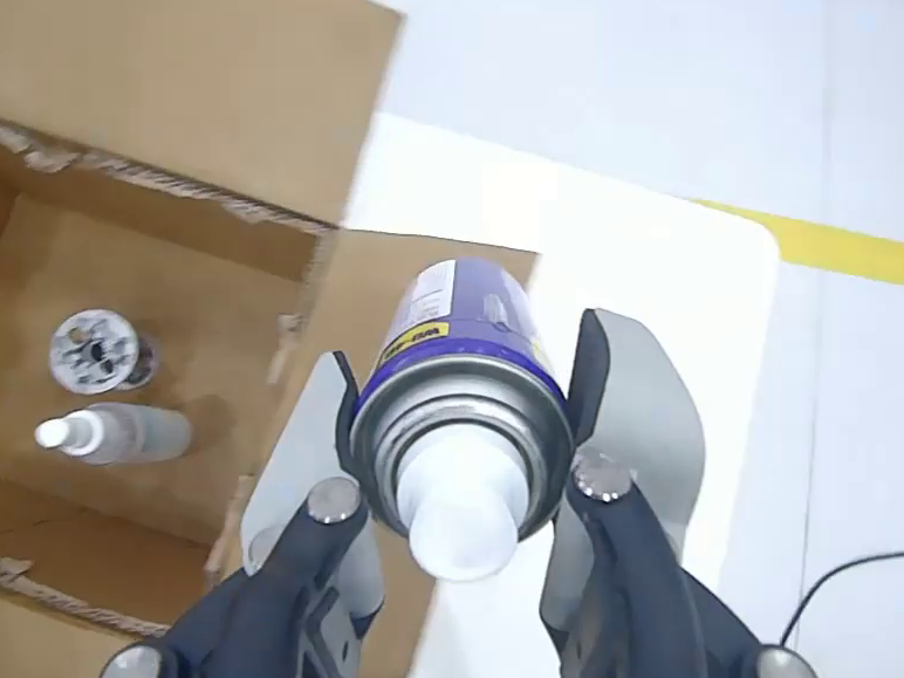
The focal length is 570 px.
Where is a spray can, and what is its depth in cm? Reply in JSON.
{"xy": [458, 335], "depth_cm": 10.9}
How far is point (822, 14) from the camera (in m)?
1.217
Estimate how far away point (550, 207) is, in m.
0.492
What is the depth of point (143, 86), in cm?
29.6
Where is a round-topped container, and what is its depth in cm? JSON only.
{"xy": [94, 354], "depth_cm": 38.2}
